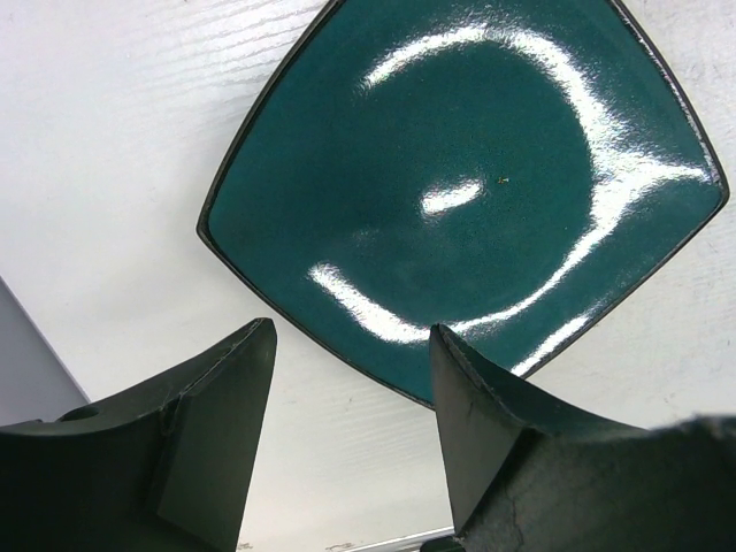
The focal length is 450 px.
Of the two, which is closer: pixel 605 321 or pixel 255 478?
pixel 605 321

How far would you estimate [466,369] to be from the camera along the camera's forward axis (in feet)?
0.330

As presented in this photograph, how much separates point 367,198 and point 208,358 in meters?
0.110

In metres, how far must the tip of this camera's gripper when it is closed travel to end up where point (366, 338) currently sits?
0.077

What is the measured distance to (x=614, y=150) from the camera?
0.187 metres

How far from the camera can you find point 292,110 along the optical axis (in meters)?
0.175

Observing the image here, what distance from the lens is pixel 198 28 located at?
17.8cm

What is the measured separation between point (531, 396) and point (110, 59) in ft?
0.656

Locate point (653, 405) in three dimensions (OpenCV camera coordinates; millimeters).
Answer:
(175, 75, 272)

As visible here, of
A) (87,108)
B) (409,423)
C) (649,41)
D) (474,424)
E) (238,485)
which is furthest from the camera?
(409,423)

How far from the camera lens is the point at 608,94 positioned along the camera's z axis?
0.581 ft

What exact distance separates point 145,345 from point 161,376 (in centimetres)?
16.2

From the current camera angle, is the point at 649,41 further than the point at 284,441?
No

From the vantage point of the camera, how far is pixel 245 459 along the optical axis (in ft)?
0.390

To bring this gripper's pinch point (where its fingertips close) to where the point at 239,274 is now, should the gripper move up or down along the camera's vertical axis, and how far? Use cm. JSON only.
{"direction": "up", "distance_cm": 2.0}

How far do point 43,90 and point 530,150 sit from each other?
20.4cm

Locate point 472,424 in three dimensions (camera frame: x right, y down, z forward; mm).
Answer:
(21, 29, 90)

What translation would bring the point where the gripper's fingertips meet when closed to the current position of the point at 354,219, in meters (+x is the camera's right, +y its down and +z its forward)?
(0.000, -0.044, 0.050)

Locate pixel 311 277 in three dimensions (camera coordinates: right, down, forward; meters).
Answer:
(-0.025, -0.002, 0.209)

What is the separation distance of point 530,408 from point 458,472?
0.109 feet

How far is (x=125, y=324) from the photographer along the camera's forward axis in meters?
0.234

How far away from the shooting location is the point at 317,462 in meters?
0.282

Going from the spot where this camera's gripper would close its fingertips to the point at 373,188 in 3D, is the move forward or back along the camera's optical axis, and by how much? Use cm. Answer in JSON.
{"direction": "forward", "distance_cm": 4.4}

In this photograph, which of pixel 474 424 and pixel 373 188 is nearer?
pixel 474 424

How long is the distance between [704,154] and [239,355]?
0.654 ft

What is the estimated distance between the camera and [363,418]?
0.879 feet

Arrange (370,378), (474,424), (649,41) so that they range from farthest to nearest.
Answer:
(370,378) > (649,41) > (474,424)
